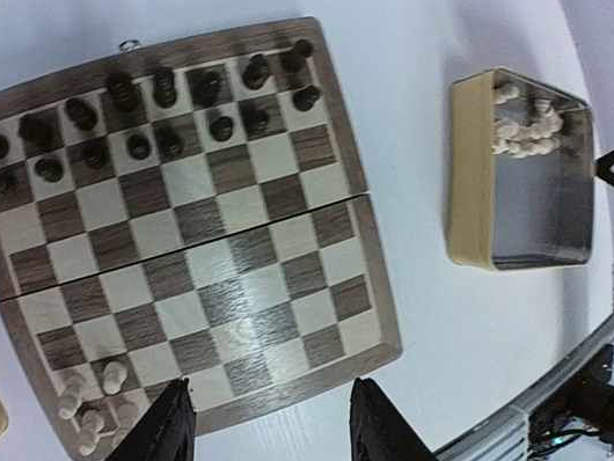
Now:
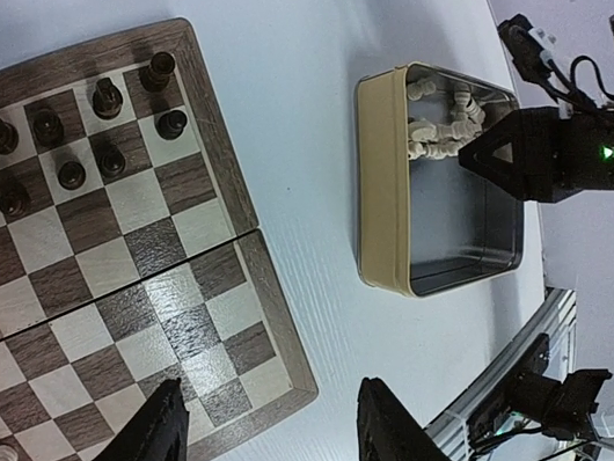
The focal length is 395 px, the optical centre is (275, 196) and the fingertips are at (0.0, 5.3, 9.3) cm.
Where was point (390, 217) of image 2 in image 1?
[477, 196]
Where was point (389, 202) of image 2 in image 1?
[476, 185]
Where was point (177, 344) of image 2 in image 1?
[290, 284]
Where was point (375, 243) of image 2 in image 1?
[463, 220]
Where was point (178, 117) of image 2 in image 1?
[312, 93]
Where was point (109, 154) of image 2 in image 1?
[258, 115]
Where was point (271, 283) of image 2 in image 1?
[374, 241]
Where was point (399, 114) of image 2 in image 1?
[486, 111]
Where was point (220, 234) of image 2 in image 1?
[337, 193]
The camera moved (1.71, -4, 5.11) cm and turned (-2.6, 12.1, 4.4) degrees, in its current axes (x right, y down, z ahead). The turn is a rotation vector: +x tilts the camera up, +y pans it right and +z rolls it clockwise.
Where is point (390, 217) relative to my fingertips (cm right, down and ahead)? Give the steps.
Match in image 1: (477, 196)
Lens distortion: large, but it has little effect on this depth
Corrected for the turn = (477, 196) rotated by (2.6, -12.1, -4.4) degrees = (380, 167)
Parallax in y = 167 - 217 = -50 px
Pixels from centre = 167 - 196 = -29 px
Depth = (focal length * move down - pixels from centre * move ahead) / parallax = (395 * (-4) - (-29) * 5.11) / (-50) = (-1580 - (-148.19)) / (-50) = -1431.81 / (-50) = 28.6 cm
Right of the camera ≈ 8.6 cm
Down from the camera ≈ 1.6 cm
From the fingertips = (right, down, depth) - fingertips = (8.6, 1.6, 28.6) - (0.0, 5.3, 9.3) = (8.6, -3.7, 19.3) cm
Would the fingertips close on that exact spot? no
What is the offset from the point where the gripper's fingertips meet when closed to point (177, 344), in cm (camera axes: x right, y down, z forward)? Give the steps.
Match in image 1: (290, 284)
Lens distortion: too large to triangulate
Depth by eye ≈ 22.7 cm
Right of the camera ≈ -6.1 cm
Down from the camera ≈ 9.1 cm
From the fingertips = (right, down, depth) - fingertips = (-6.1, 9.1, 22.7) - (0.0, 5.3, 9.3) = (-6.1, 3.8, 13.4) cm
Would the fingertips close on that exact spot? no
